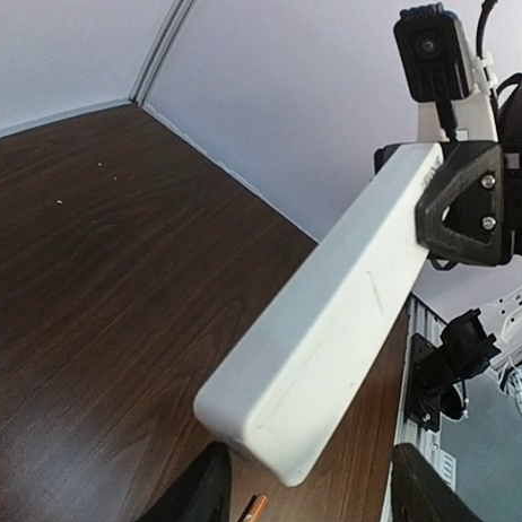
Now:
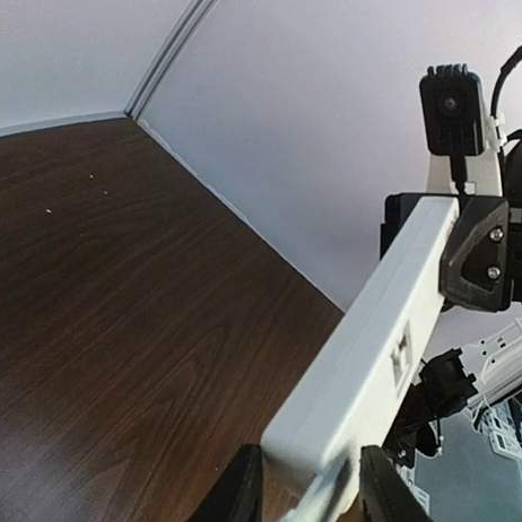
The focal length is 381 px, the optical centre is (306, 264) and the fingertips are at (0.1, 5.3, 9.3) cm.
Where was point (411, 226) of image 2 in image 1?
[384, 174]
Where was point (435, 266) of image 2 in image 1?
[408, 214]
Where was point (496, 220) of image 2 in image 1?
[486, 166]
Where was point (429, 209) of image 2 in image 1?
[406, 156]
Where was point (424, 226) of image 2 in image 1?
[398, 173]
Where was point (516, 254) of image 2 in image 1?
[515, 203]
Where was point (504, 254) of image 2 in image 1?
[500, 203]
